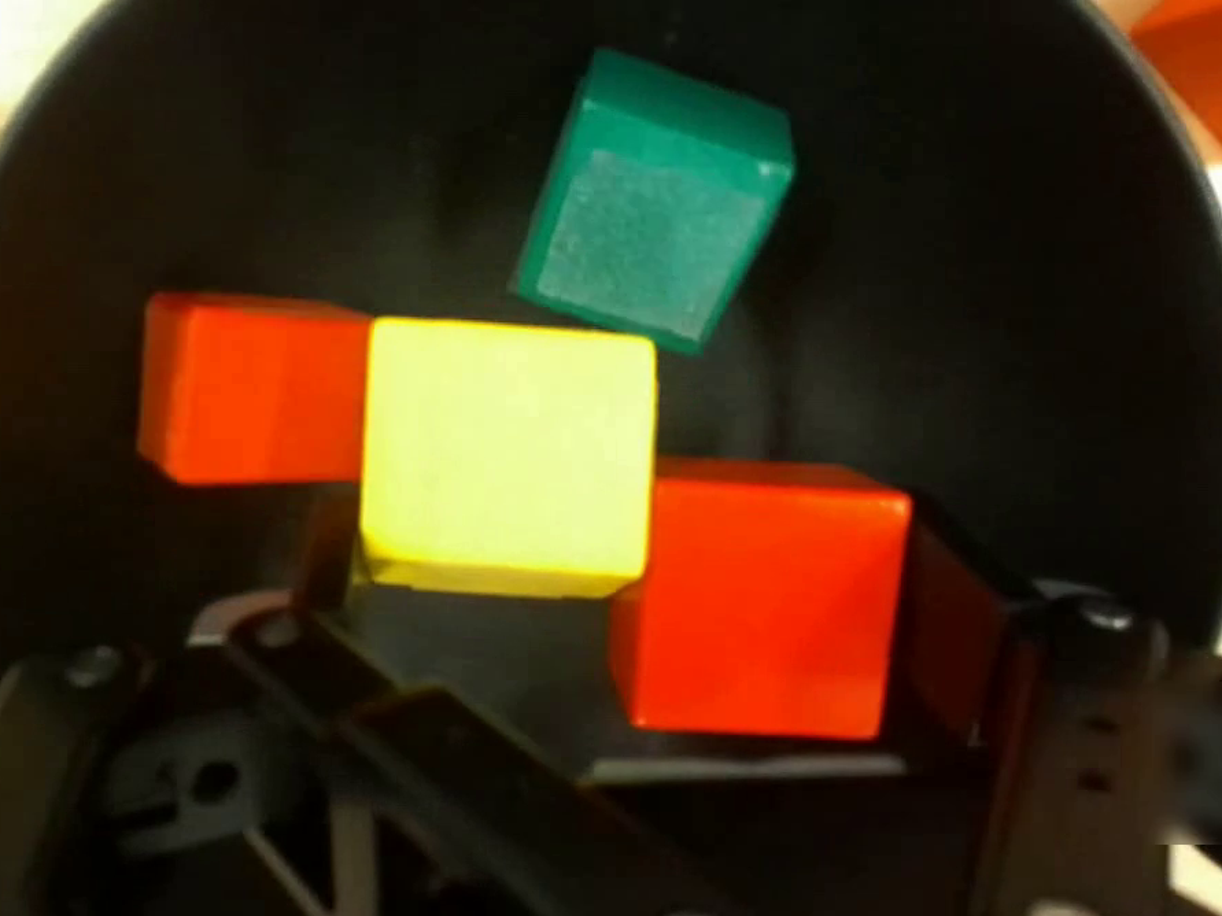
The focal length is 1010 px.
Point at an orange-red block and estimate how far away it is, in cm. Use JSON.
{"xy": [258, 392], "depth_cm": 15.2}
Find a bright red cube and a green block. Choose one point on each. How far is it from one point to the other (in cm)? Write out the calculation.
Bright red cube: at (768, 604), depth: about 14.6 cm
Green block: at (663, 207), depth: about 14.8 cm
Gap across the image: about 6.0 cm
Depth gap = 14.8 - 14.6 = 0.2 cm
Distance = sqrt(gap across the image^2 + depth gap^2) = sqrt(6.0^2 + 0.2^2) = 6.0 cm
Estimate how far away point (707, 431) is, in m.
0.191
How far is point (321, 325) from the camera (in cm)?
15.3
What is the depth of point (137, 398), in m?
0.165
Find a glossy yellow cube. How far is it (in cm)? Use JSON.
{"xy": [506, 451], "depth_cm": 14.0}
